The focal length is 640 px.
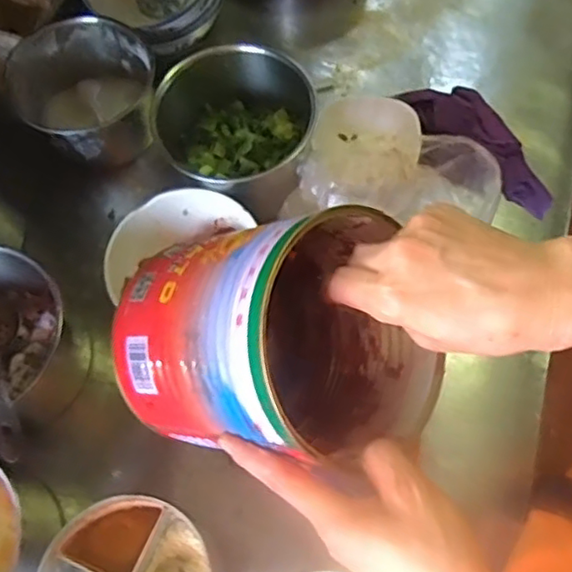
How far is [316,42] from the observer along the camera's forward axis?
0.778 metres

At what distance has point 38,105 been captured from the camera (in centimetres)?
68.4

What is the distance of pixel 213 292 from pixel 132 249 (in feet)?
0.939

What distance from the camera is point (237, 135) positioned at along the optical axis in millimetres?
672

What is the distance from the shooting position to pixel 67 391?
2.027 feet

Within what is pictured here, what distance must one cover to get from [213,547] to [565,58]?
0.639 m

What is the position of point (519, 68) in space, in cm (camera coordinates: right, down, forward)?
(26.8, -24.8, 71.1)

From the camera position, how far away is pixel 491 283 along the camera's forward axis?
1.018ft

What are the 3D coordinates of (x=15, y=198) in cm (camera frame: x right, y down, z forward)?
(-28.7, -9.3, 70.0)

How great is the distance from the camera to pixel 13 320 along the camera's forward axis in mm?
646

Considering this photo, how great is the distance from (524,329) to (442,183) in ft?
1.101

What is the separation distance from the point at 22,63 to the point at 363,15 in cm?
39.9

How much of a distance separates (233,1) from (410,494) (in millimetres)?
649

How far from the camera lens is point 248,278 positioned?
1.125ft

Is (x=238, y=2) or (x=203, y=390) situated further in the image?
(x=238, y=2)

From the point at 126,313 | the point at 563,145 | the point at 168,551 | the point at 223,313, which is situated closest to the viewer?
the point at 223,313

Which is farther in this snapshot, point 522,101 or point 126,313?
point 522,101

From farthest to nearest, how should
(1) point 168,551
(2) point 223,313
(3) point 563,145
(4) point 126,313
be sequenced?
(3) point 563,145
(1) point 168,551
(4) point 126,313
(2) point 223,313

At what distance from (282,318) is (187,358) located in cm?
18.3

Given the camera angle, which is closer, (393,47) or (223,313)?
(223,313)

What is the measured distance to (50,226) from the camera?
2.307 feet

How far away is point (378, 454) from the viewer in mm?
344

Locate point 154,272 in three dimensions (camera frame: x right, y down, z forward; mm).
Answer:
(-88, -9, 440)
